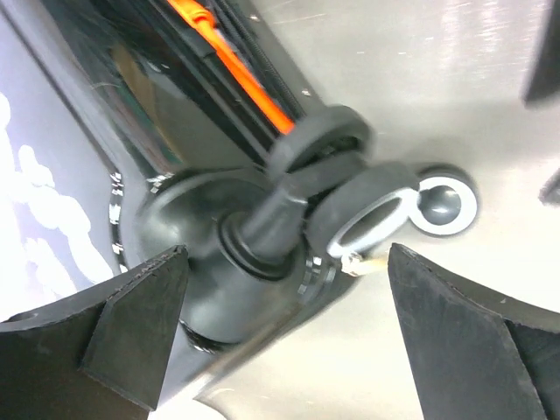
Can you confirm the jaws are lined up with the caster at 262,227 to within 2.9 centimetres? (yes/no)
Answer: Yes
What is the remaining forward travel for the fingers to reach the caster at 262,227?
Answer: It's 0.5 centimetres.
